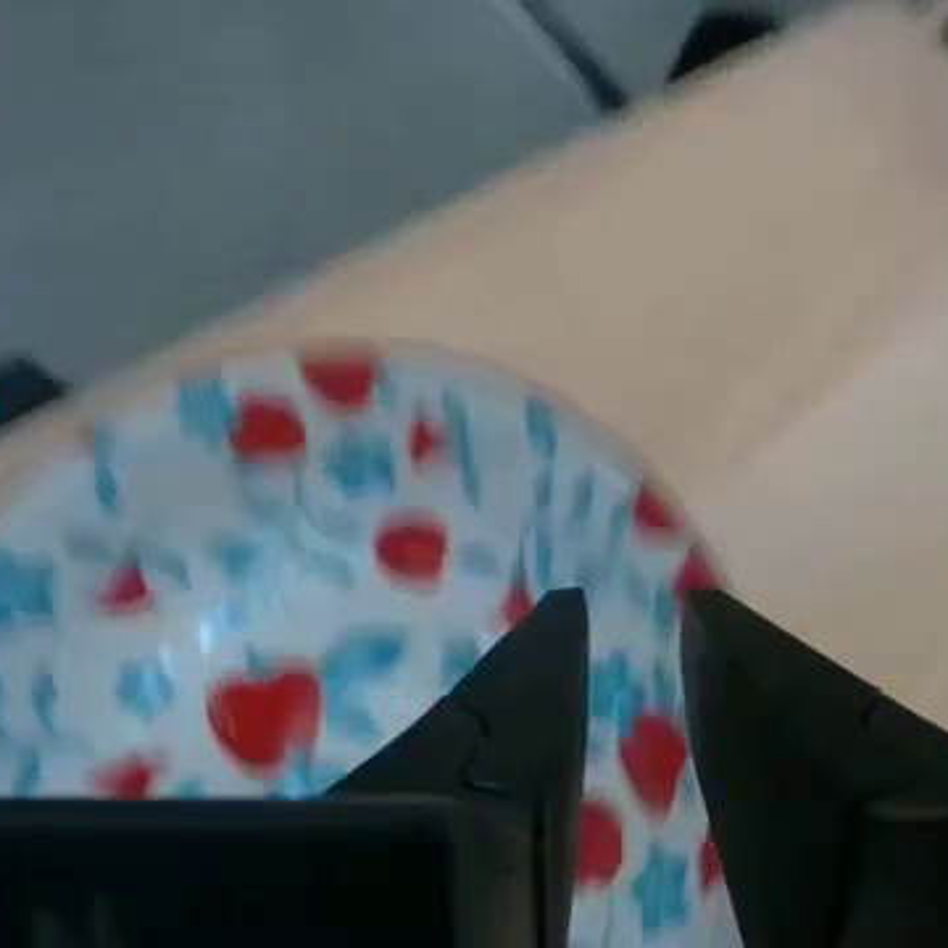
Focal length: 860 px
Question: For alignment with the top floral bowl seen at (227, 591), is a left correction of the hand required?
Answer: Yes

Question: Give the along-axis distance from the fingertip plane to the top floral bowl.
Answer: 2.8cm

